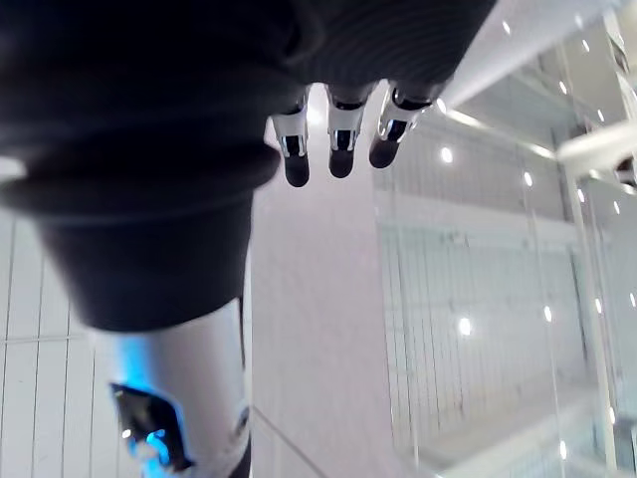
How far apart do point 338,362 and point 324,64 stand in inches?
36.50

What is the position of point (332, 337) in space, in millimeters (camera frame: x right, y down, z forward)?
(70, 261, 910)

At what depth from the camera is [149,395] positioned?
0.11 metres

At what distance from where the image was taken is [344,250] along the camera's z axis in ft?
3.10

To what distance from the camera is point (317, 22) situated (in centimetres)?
6.2

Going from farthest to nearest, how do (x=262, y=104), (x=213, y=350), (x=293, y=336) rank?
(x=293, y=336) → (x=213, y=350) → (x=262, y=104)

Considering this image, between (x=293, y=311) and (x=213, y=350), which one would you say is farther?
(x=293, y=311)

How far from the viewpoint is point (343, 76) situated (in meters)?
0.08

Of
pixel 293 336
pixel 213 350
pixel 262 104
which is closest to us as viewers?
pixel 262 104

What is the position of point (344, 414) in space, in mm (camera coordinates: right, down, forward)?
(105, 494, 910)

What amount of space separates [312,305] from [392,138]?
0.76 m

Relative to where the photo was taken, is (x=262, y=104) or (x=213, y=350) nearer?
(x=262, y=104)

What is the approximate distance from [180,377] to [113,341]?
0.04 metres

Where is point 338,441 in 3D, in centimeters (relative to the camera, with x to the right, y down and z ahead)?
(8.7, 56.8, 90.0)

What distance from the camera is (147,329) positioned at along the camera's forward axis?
73 millimetres

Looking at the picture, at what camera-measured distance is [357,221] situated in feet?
3.18

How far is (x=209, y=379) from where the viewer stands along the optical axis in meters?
0.11

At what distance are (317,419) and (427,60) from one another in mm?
967

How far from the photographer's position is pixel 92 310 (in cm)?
6.6

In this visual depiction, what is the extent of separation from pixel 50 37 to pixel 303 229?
2.792 ft

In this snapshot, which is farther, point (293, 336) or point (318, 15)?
point (293, 336)

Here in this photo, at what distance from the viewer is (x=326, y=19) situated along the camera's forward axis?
6.2 centimetres

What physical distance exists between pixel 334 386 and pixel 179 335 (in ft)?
3.01
